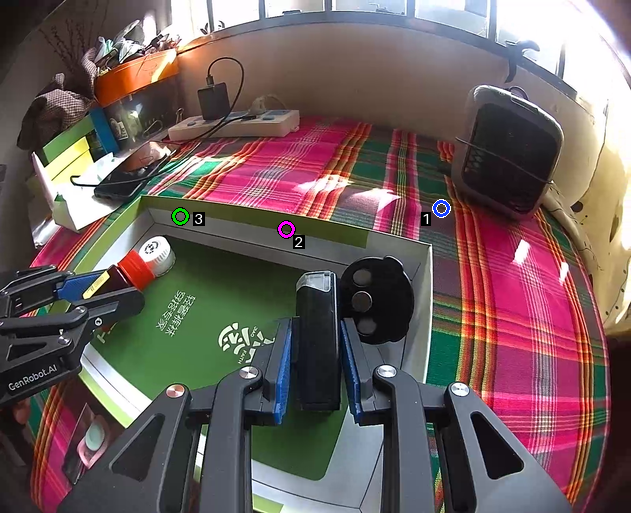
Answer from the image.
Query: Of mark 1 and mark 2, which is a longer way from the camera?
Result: It's mark 1.
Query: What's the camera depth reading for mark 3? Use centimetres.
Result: Around 18.0cm.
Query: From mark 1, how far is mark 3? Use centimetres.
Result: Around 24.1cm, point to point.
